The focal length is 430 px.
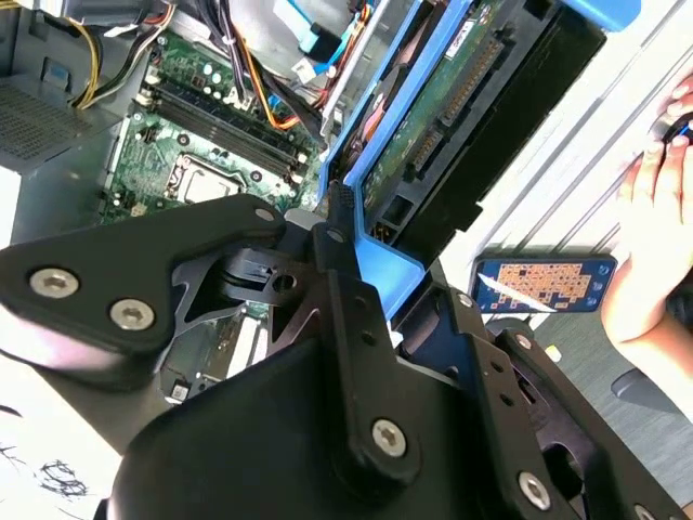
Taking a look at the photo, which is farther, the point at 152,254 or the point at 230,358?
the point at 230,358

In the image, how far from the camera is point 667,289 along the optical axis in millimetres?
504

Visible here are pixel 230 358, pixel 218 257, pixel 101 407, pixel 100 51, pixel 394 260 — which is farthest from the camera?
pixel 230 358

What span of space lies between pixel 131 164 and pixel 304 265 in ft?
1.25

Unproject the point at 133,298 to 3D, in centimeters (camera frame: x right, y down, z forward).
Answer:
(-3.4, 0.7, 6.9)

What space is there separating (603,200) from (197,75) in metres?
0.42

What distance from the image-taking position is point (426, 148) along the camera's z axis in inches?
4.81

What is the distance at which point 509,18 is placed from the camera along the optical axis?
104 mm

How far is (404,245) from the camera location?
13.3 cm

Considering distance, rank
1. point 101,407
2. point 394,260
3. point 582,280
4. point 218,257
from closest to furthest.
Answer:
point 101,407 < point 218,257 < point 394,260 < point 582,280

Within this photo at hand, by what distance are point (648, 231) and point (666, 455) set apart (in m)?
2.21

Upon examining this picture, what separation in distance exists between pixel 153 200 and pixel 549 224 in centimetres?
42.3

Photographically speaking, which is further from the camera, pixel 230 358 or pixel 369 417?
pixel 230 358

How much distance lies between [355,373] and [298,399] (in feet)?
0.03

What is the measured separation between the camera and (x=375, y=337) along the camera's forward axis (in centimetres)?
8.3

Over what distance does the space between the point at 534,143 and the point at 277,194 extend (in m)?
0.26

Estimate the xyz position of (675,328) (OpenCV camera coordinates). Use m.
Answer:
(0.471, 0.102, 0.605)

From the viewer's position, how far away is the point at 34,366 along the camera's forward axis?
61 millimetres

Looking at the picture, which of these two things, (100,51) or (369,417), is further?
(100,51)

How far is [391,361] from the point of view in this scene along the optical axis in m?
0.08

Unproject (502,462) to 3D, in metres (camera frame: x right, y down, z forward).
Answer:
(0.026, 0.033, 0.069)

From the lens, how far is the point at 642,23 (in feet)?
1.22

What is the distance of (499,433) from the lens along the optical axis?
0.244 ft
